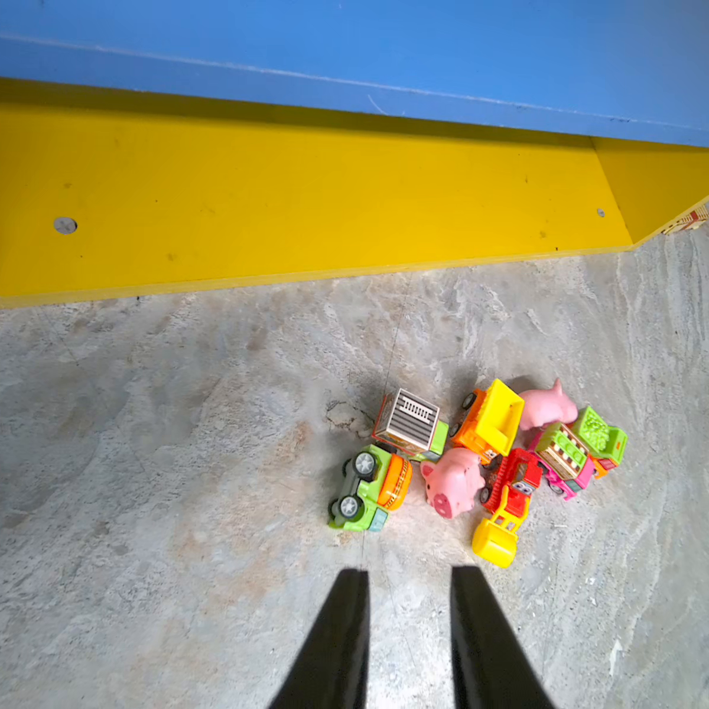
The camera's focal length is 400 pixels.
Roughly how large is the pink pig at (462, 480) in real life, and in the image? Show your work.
Real size ≈ 3.7 cm
Edges: (426, 489), (482, 476)
Size in the image = √((482 - 426)² + (489 - 476)²) = 57 px
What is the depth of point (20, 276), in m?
0.199
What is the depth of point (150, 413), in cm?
21.4
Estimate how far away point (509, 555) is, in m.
0.251
